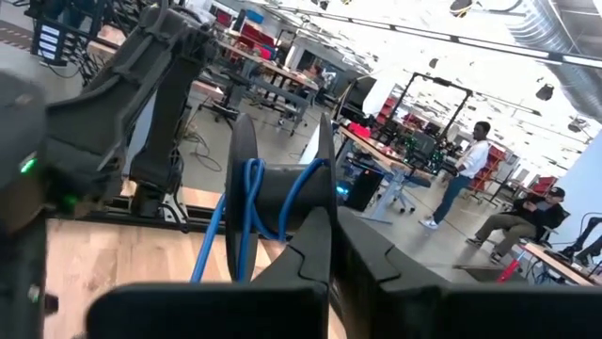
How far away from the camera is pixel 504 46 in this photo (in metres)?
3.837

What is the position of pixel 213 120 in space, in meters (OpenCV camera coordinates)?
(-1.165, -0.645, 4.160)

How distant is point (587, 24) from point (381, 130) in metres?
2.503

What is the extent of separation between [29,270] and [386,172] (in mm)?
3414

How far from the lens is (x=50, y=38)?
5.324ft

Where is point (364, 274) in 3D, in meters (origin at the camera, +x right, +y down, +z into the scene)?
(0.014, 0.023, 0.064)

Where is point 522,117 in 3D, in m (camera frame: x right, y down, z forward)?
(3.295, -0.737, 4.445)

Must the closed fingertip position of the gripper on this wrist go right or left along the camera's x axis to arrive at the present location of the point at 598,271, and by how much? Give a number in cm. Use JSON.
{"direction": "right", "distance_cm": 216.8}

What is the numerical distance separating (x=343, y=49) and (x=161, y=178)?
484.7 cm

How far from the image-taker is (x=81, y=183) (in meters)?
0.235

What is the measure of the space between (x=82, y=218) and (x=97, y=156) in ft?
1.257

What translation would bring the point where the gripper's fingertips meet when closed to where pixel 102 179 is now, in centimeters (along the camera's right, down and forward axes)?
(-17.1, -0.9, 13.6)

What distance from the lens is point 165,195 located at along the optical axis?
0.626 m

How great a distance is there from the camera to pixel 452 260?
10.946 feet

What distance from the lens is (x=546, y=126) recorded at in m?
4.335

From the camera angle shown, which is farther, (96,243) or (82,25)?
(82,25)

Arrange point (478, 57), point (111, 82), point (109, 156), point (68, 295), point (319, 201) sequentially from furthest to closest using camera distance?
point (478, 57) → point (68, 295) → point (111, 82) → point (109, 156) → point (319, 201)

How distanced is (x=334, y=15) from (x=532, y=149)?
3615 mm

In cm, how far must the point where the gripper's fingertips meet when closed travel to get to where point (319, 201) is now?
0.8

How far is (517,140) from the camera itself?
453.9 centimetres

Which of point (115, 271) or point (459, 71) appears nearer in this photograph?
point (115, 271)

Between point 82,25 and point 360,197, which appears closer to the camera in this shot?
point 82,25

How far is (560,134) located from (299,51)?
13.126ft

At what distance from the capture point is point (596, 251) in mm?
2379

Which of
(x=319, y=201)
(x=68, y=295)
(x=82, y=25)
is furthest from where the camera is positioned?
(x=82, y=25)

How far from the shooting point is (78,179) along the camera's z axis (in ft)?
0.769

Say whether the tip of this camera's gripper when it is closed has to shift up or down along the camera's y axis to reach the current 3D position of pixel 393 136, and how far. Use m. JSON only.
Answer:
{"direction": "up", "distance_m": 0.403}
